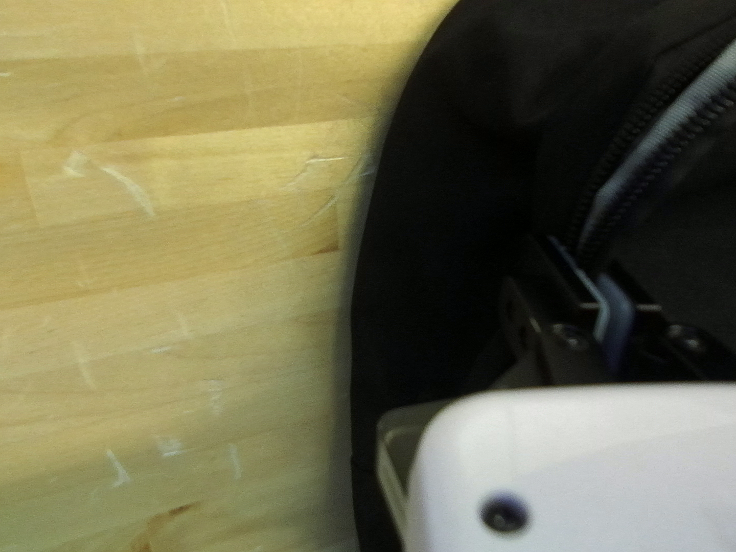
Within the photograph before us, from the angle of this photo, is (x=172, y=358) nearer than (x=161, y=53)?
No

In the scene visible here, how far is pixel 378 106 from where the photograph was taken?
22.2cm

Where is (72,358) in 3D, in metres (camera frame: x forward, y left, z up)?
(0.207, 0.115, -0.032)

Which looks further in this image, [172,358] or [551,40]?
[172,358]

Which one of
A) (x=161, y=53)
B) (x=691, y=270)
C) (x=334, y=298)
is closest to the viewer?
(x=161, y=53)

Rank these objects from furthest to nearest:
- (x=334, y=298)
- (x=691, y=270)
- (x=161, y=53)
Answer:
(x=334, y=298) → (x=691, y=270) → (x=161, y=53)

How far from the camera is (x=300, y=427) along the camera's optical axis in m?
0.260

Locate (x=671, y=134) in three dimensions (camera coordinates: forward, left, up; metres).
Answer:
(0.123, -0.069, 0.032)

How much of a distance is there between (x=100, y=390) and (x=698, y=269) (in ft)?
0.781

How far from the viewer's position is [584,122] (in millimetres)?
145

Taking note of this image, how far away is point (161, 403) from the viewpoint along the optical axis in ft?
0.748

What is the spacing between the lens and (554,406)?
7.9 cm

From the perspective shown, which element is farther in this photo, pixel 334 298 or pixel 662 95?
pixel 334 298

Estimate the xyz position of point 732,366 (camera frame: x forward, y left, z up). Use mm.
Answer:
(109, -72, -18)

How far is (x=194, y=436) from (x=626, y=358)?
0.186 m

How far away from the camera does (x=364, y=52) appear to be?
0.213 meters

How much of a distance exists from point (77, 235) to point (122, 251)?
0.053 ft

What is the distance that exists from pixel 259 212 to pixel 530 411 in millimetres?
161

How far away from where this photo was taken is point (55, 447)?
216 millimetres

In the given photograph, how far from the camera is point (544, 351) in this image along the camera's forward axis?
113mm

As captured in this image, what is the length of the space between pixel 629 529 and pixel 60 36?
201mm

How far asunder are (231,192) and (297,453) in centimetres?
13.3

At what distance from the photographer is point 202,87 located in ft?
0.635
